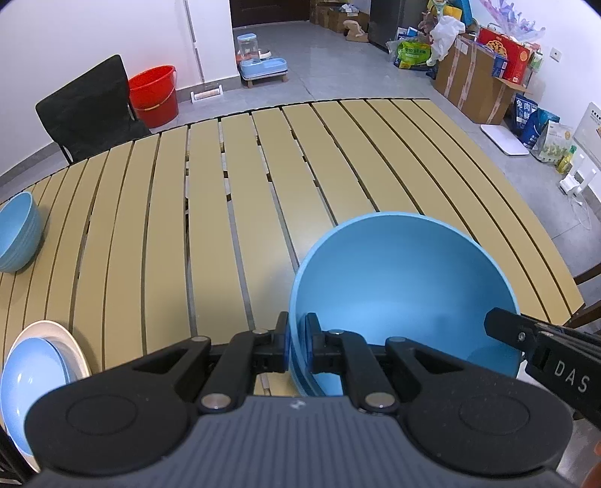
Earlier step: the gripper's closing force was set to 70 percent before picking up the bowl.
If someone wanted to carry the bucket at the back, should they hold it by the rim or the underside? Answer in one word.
Rim
If I'm looking through this camera, how far away is the red bucket seen at (154, 94), in mm? Digits only.
1154
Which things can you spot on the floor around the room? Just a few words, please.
Black chair, red bucket, cardboard boxes, bags
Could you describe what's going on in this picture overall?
A black gripper is at a blue bowl above a pale yellow slatted table, with more blue dishes along the left side. Behind the table is a grey tiled floor with a chair, a bucket, cardboard boxes and assorted packages.
Find which of the black chair seen at (88, 109) and the blue pet feeder seen at (259, 62) lies farther from the camera.
blue pet feeder
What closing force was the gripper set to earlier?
70 percent
